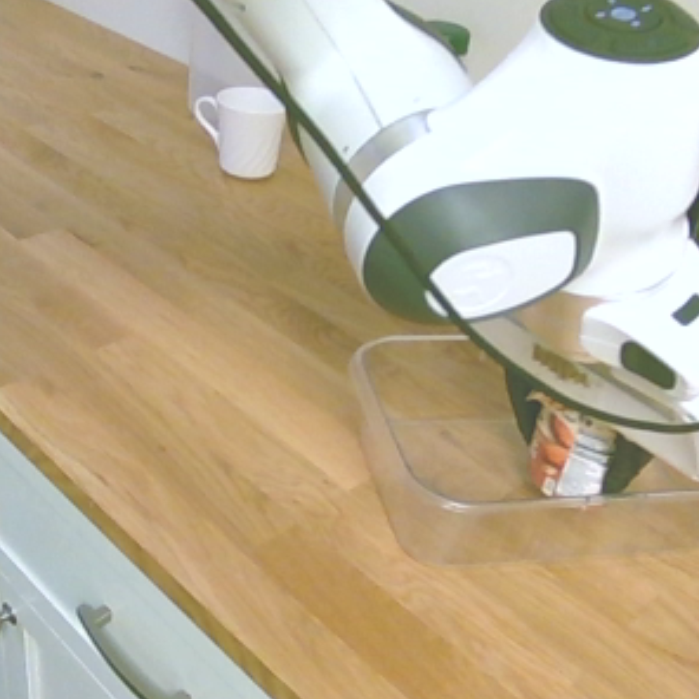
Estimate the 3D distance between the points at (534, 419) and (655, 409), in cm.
13.8
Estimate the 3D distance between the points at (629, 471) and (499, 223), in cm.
26.2
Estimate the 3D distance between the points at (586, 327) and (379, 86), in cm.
16.4
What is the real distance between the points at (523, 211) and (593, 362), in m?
0.177
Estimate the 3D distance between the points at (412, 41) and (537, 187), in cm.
11.7
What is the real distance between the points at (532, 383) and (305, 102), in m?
0.255
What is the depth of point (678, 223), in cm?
44.2
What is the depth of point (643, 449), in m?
0.557
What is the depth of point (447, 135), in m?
0.401
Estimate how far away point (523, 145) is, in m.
0.392
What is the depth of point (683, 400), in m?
0.474
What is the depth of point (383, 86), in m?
0.441
